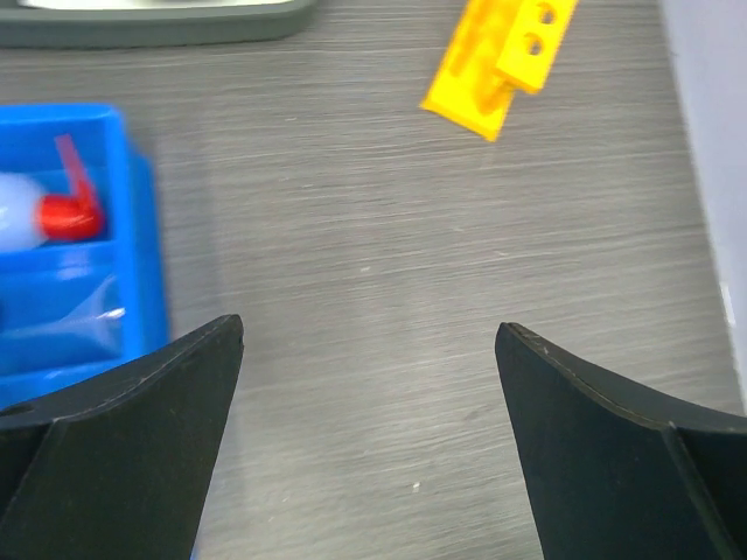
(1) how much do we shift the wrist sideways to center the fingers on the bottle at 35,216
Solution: Best guess: 9.5 inches left.
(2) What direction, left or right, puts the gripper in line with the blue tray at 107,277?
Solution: Left, I think.
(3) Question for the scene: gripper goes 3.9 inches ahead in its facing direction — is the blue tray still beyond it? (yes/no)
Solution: yes
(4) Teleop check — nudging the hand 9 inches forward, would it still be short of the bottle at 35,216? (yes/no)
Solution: no
